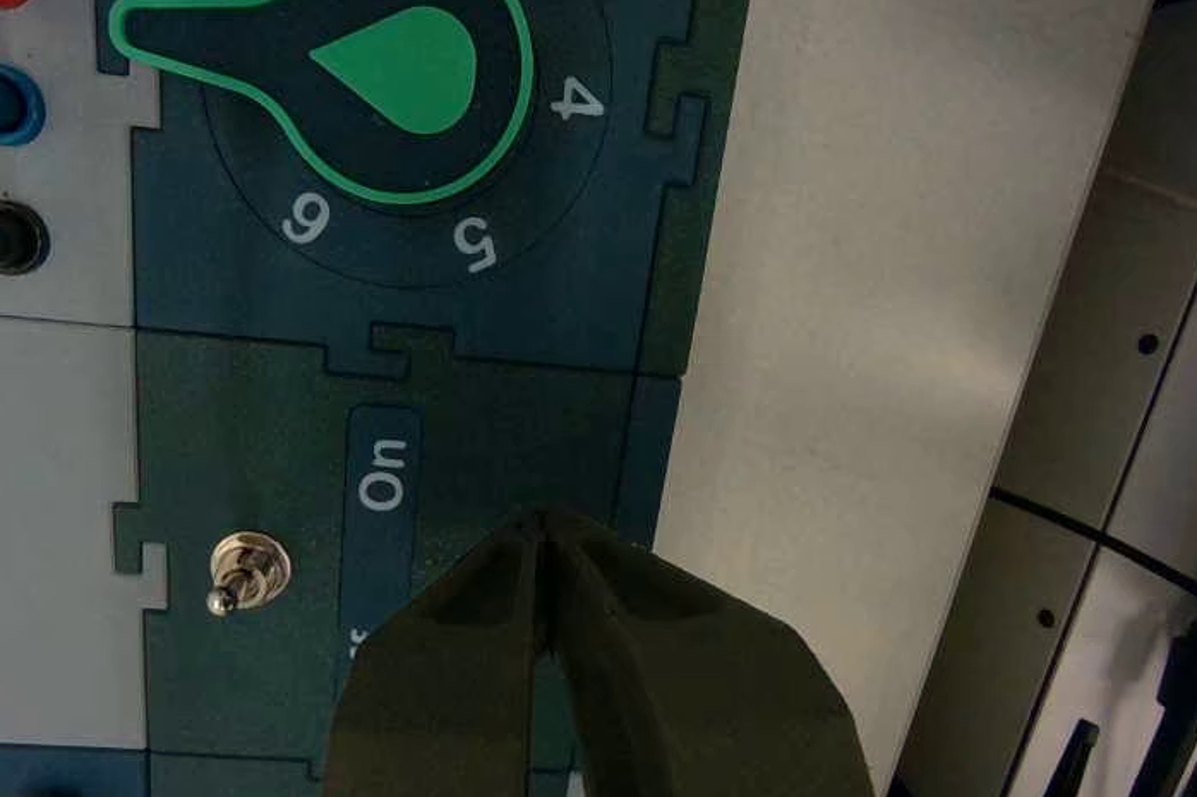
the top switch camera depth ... 15.4 centimetres
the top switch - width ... 1.7 centimetres
